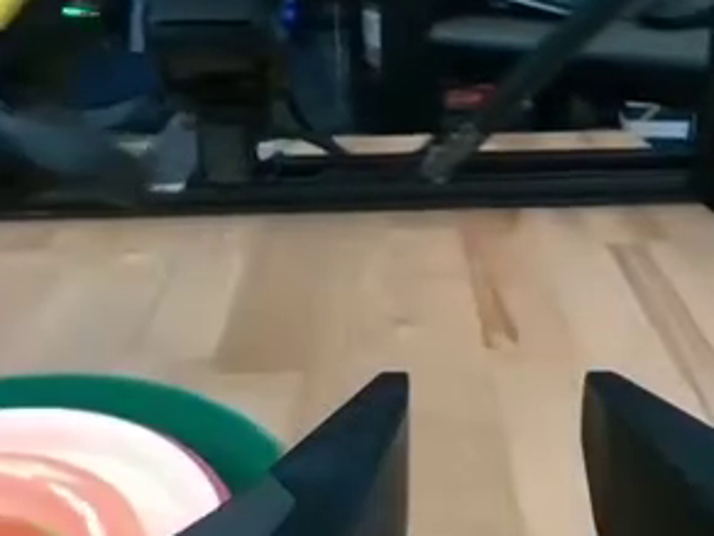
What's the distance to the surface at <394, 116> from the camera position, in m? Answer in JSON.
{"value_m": 0.950}
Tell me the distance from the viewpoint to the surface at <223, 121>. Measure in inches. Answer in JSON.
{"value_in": 22.3}
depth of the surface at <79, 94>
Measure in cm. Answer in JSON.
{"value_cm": 33.4}
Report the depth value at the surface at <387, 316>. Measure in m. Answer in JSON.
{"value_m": 0.446}
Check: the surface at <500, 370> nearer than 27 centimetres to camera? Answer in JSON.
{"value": false}
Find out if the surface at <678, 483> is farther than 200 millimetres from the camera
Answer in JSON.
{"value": false}
